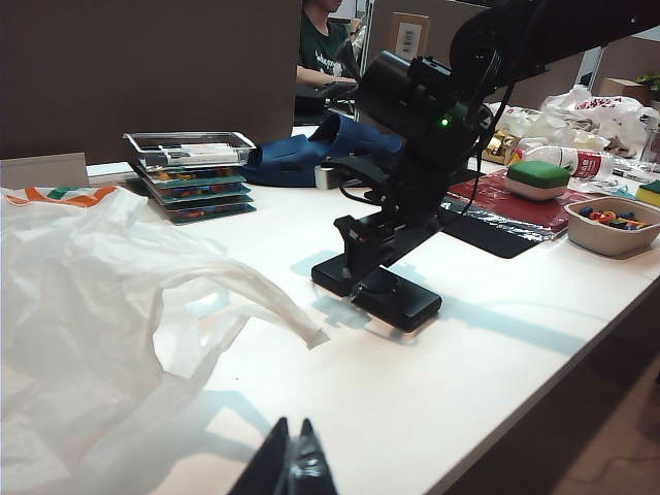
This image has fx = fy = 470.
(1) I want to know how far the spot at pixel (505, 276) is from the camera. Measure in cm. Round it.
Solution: 61 cm
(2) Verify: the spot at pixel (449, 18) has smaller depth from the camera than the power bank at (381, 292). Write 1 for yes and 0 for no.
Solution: 0
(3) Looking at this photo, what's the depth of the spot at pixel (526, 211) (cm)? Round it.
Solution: 82 cm
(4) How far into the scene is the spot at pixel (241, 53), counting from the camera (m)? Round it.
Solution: 0.83 m
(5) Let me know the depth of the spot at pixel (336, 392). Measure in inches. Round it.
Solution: 15 in
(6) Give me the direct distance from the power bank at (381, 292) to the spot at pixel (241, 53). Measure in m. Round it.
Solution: 0.56 m
